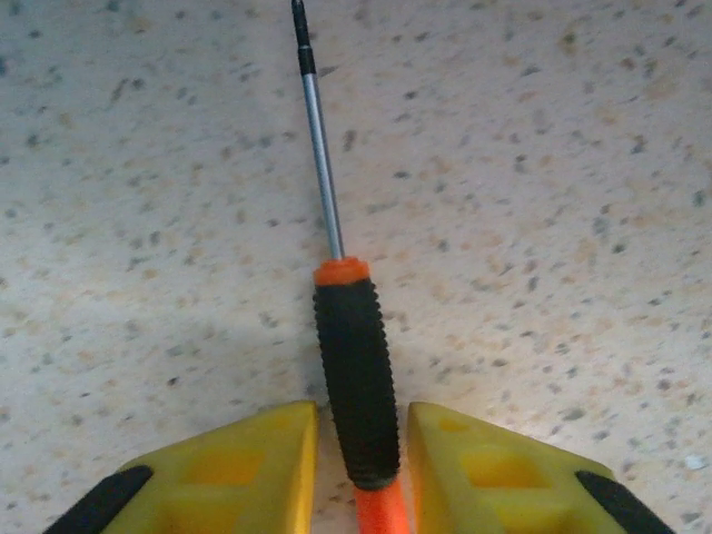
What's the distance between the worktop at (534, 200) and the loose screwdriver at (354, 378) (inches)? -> ~2.0 in
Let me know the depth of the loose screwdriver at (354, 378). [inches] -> ~3.1 in
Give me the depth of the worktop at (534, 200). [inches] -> ~3.5 in
